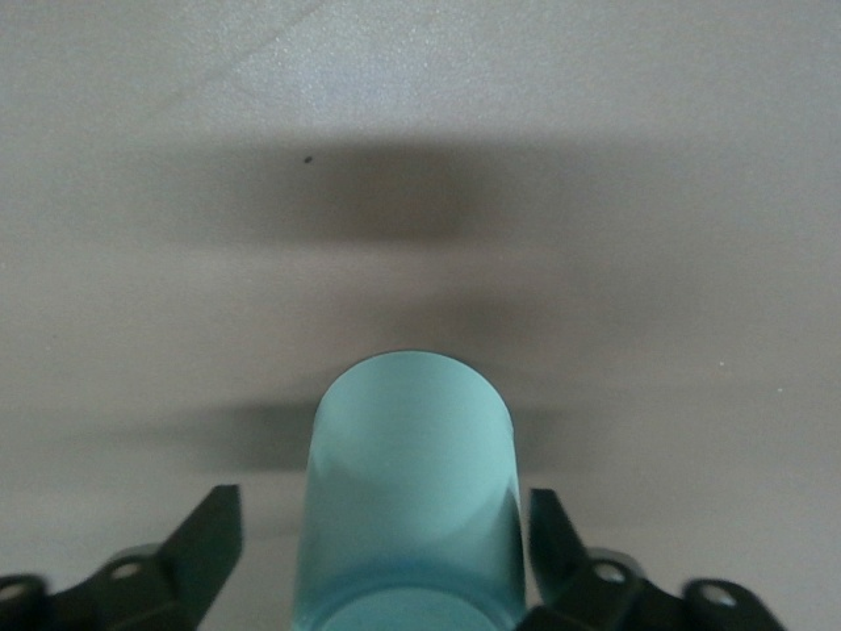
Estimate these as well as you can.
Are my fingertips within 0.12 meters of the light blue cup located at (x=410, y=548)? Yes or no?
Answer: Yes
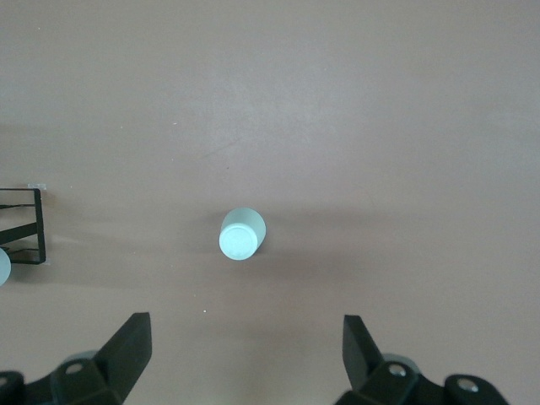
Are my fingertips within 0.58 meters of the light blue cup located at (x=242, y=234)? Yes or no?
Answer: Yes
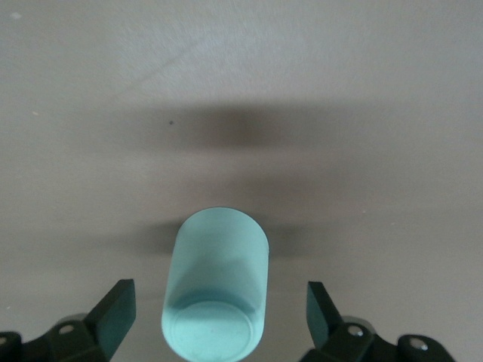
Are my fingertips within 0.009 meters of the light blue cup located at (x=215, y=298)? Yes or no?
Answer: No
